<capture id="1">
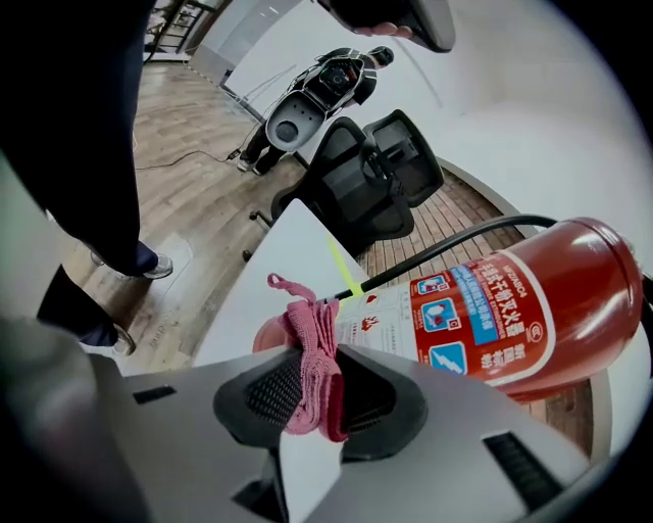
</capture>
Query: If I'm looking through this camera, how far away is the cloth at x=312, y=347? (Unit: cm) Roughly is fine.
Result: 10 cm.
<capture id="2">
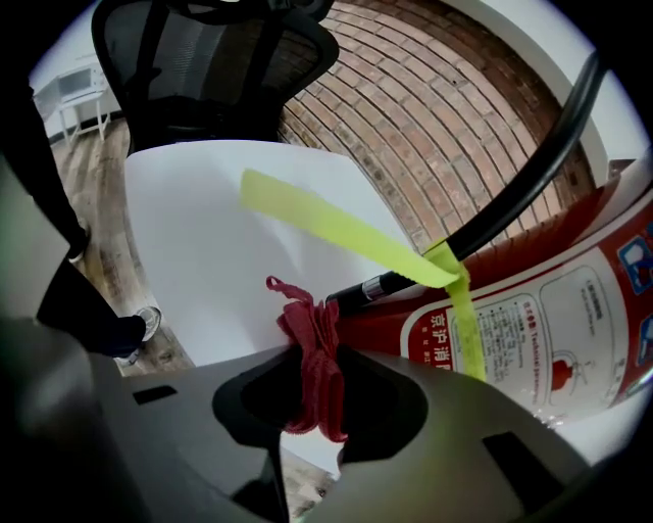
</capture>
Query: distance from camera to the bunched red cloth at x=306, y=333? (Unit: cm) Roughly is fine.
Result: 10 cm.
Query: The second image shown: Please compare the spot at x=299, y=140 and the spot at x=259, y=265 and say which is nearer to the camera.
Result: The spot at x=259, y=265.
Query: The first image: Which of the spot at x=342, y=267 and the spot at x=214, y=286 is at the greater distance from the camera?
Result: The spot at x=214, y=286.
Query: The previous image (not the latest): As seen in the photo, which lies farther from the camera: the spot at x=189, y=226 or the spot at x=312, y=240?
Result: The spot at x=189, y=226.
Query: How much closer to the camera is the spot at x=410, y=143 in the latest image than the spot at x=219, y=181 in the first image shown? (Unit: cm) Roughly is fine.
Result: 63 cm.
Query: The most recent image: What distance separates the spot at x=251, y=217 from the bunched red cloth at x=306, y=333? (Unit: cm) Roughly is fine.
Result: 16 cm.
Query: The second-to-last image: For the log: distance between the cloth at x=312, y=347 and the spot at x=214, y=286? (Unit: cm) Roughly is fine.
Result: 94 cm.
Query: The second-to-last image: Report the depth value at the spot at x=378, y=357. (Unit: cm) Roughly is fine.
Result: 8 cm.
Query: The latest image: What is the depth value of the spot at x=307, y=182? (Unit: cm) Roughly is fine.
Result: 27 cm.
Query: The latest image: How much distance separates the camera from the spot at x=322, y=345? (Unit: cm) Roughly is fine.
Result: 10 cm.
